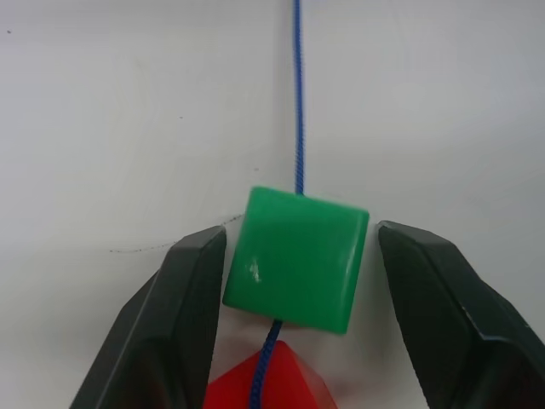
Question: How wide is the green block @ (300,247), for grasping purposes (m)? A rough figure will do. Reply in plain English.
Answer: Maybe 0.03 metres.

